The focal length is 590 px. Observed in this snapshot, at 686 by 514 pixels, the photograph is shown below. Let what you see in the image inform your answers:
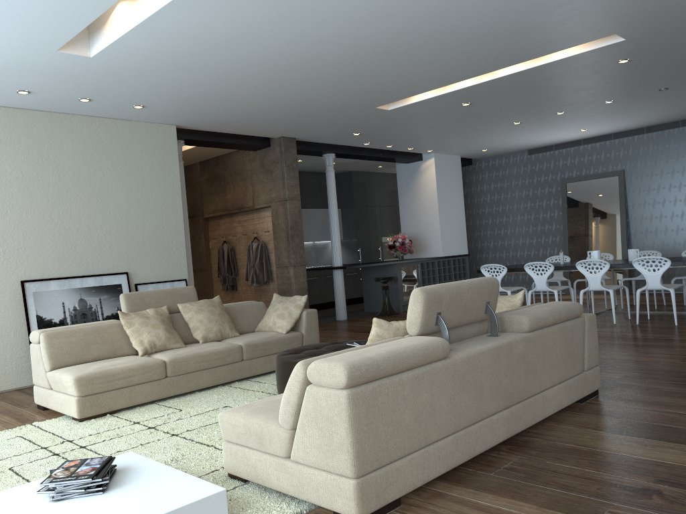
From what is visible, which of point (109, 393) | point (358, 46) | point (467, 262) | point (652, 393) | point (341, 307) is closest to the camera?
point (652, 393)

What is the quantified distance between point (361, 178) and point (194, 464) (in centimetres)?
1066

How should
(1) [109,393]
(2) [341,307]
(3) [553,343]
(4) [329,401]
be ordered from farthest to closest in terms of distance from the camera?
1. (2) [341,307]
2. (1) [109,393]
3. (3) [553,343]
4. (4) [329,401]

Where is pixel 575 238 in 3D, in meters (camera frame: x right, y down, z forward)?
(4.53, -0.36, 11.57)

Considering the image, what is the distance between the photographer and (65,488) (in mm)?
2572

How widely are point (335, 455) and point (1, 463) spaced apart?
2444 mm

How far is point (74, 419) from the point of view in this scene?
4.65 metres

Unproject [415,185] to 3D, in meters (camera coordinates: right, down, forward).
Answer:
(1.48, -1.47, 12.10)

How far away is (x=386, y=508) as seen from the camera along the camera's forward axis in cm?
261

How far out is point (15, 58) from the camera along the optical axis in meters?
4.96

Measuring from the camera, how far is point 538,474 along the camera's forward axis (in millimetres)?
2916

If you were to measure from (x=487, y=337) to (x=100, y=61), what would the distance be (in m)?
4.05

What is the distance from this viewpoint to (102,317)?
682cm

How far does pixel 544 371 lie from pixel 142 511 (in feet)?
7.97

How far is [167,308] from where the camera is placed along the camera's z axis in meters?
5.87

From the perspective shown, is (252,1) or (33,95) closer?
(252,1)

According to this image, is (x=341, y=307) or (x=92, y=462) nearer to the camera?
(x=92, y=462)

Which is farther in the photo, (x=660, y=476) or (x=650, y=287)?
(x=650, y=287)

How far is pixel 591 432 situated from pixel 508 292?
5.17 meters

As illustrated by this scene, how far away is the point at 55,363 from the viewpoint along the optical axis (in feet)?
16.2

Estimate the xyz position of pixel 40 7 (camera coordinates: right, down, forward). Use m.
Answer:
(-2.06, -1.71, 4.05)

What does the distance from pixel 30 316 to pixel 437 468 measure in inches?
202

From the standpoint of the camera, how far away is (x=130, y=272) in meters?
7.20
